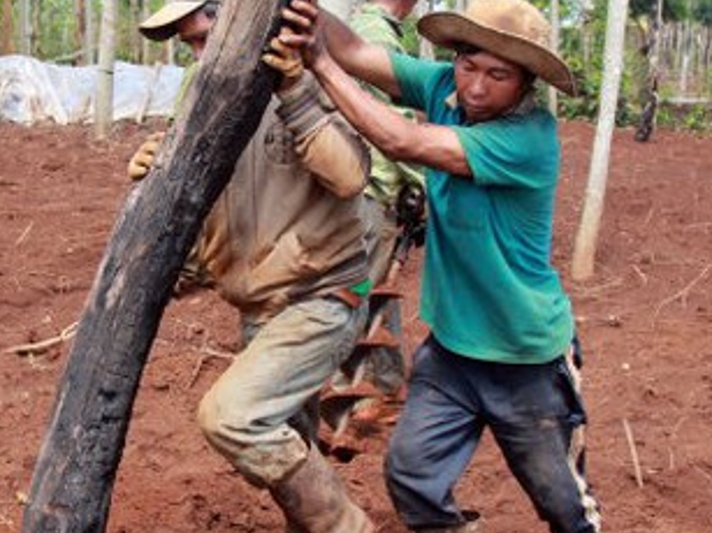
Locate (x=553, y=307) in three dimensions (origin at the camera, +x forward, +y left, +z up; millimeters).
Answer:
(3457, -532, -111)

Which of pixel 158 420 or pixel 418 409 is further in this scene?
pixel 158 420

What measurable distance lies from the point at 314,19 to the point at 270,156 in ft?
1.71

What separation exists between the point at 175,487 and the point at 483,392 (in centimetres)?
160

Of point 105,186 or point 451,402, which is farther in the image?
point 105,186

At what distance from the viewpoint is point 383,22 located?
17.5 feet

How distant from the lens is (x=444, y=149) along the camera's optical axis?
124 inches

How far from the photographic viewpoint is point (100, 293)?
2937 millimetres

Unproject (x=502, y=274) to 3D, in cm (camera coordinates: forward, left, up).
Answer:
(334, -38, -2)

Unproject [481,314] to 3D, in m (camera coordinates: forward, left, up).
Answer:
(3.43, -0.34, -0.13)

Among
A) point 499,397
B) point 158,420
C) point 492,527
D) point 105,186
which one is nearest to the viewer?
point 499,397

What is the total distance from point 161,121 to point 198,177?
18.2 meters

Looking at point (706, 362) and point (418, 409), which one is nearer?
point (418, 409)

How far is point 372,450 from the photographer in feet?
17.9

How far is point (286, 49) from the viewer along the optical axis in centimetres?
289

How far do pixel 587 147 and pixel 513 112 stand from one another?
48.9 ft

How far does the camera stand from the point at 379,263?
539 cm

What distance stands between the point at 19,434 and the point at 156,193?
2.52 m

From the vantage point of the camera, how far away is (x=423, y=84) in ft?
11.5

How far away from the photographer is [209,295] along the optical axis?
7.41 metres

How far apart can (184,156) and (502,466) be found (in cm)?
282

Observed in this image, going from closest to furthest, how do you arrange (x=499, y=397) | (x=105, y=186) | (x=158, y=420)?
(x=499, y=397) → (x=158, y=420) → (x=105, y=186)

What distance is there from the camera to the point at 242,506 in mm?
4531
